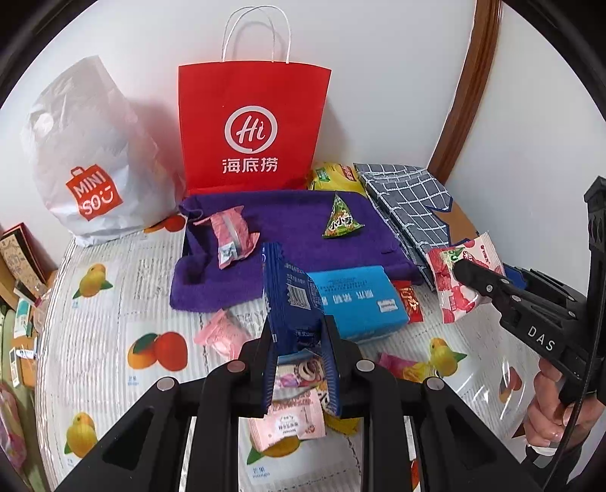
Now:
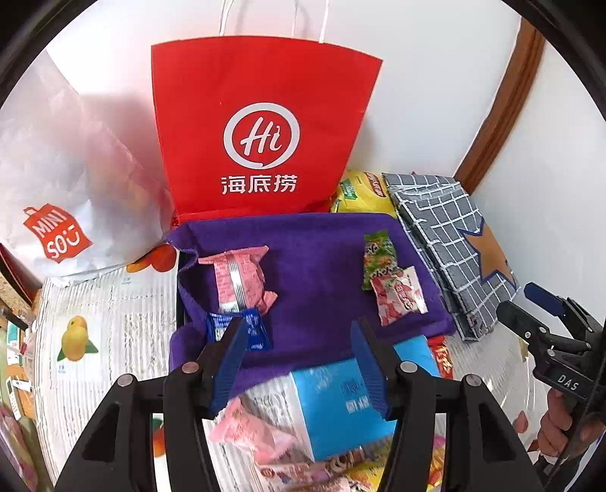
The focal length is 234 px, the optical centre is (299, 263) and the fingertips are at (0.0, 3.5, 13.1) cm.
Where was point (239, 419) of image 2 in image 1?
[221, 324]
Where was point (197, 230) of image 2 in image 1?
[202, 200]
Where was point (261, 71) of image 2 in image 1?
[249, 85]
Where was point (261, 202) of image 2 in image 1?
[252, 180]
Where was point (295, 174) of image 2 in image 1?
[276, 157]
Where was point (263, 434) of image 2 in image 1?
[240, 338]
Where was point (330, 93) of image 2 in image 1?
[296, 97]
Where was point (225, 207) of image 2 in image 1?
[225, 184]
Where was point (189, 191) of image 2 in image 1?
[199, 169]
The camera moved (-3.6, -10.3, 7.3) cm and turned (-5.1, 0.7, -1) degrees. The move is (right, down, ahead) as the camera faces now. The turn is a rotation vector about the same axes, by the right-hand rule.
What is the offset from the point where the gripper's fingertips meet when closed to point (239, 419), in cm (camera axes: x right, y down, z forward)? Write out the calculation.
Same point in image 1: (221, 324)
Lens distortion: too large to triangulate
Estimated depth ≈ 18.0 cm
Right of the camera ≈ -5.7 cm
Down from the camera ≈ 14.8 cm
From the fingertips = (right, down, depth) − fingertips = (-5.7, 14.8, 18.0) − (0.0, 3.5, 13.1) = (-5.7, 11.3, 4.9) cm
Between the fingers? no
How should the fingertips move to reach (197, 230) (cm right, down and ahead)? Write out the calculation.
Same point in image 1: (202, 200)
Lens distortion: too large to triangulate
Estimated depth ≈ 29.3 cm
Right of the camera ≈ -13.8 cm
Down from the camera ≈ -4.4 cm
From the fingertips = (right, down, depth) − fingertips = (-13.8, -4.4, 29.3) − (0.0, 3.5, 13.1) = (-13.8, -7.9, 16.2) cm
Between the fingers? no
